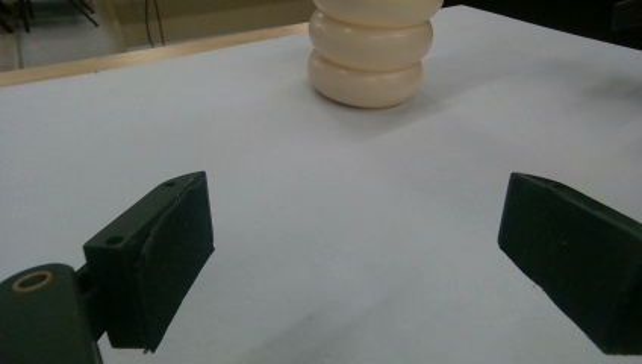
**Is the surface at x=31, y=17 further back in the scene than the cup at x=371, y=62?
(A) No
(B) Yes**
(B)

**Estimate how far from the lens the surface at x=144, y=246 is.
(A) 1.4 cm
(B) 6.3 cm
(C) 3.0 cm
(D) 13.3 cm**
(B)

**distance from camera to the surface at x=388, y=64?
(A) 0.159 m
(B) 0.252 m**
(B)

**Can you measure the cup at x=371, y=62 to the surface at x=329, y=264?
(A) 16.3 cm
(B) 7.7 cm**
(A)

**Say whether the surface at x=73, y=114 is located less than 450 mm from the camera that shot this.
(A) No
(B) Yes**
(B)

